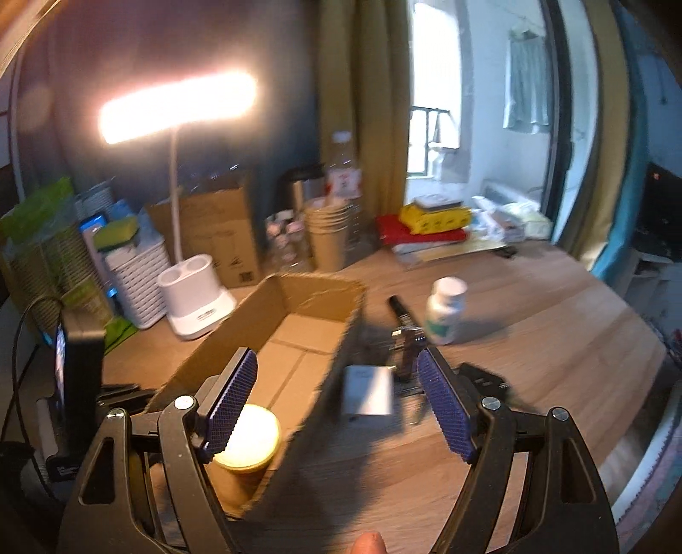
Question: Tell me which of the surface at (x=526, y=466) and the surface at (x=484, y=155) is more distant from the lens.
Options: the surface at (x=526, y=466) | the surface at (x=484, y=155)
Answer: the surface at (x=484, y=155)

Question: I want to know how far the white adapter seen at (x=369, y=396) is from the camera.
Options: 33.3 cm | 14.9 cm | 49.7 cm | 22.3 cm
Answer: 22.3 cm

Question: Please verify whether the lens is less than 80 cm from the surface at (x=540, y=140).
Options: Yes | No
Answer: No

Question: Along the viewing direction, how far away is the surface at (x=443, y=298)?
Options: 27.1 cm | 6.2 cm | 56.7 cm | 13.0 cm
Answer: 27.1 cm

